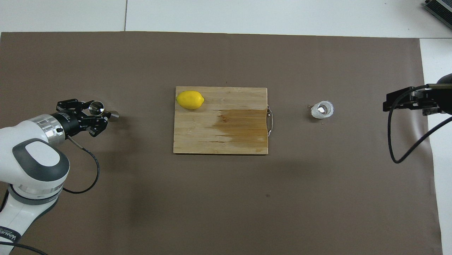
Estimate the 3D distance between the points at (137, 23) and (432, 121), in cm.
116.5
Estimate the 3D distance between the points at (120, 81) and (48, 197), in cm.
47.7
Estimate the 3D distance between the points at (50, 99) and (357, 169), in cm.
113.9
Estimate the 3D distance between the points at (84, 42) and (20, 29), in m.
0.26
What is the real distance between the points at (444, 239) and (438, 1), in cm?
86.0
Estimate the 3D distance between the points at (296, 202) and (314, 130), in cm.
26.4
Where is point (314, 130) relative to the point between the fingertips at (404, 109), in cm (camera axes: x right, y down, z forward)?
-7.4, 5.1, 34.8
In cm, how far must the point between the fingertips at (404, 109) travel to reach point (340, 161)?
36.3
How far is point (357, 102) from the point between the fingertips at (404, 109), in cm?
37.3
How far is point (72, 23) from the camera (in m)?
0.94
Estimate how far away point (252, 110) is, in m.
0.88
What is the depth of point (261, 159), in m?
0.87
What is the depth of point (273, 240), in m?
0.83
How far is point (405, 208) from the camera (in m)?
0.85
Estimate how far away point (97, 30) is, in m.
0.93
